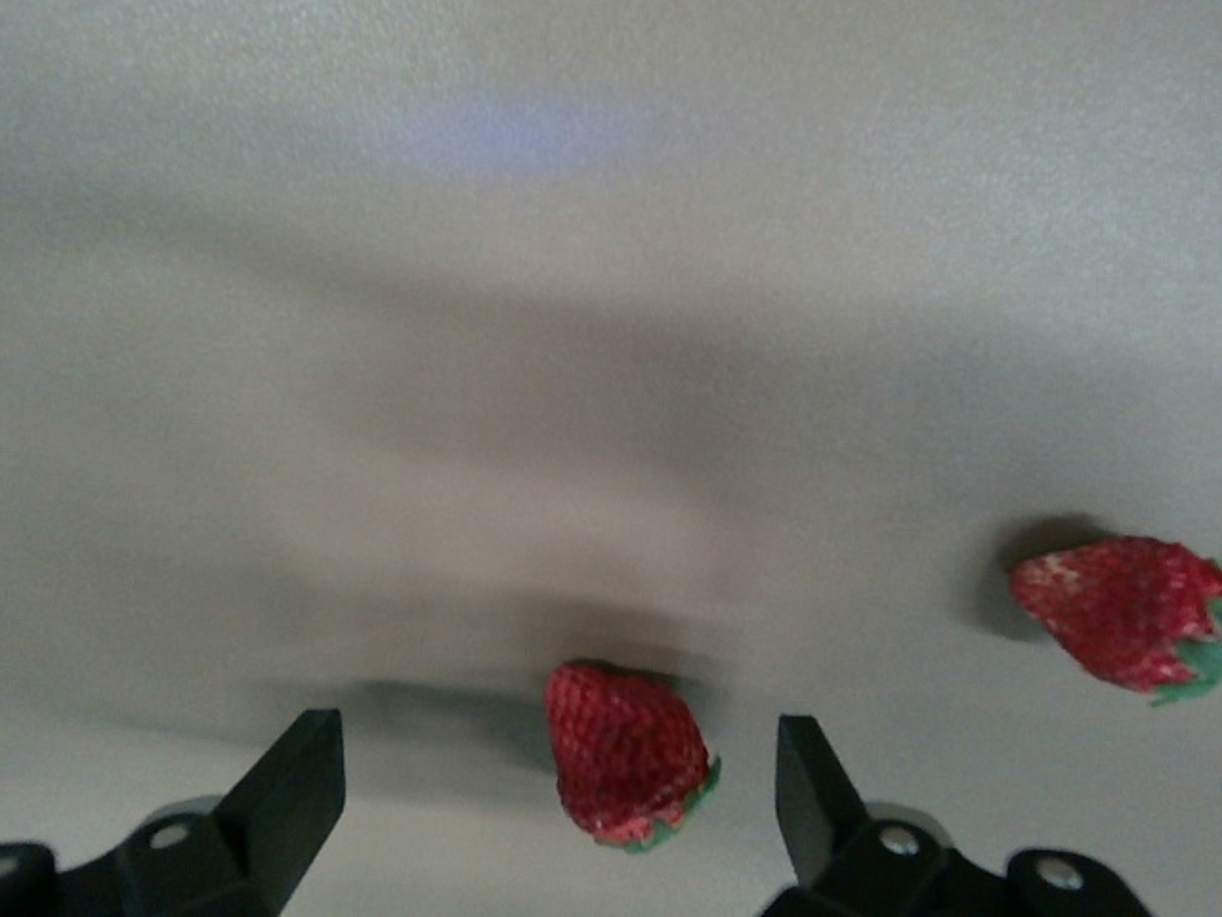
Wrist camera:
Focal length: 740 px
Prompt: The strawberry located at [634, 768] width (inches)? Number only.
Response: 1.5

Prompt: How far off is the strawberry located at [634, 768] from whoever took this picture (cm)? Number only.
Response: 14.2

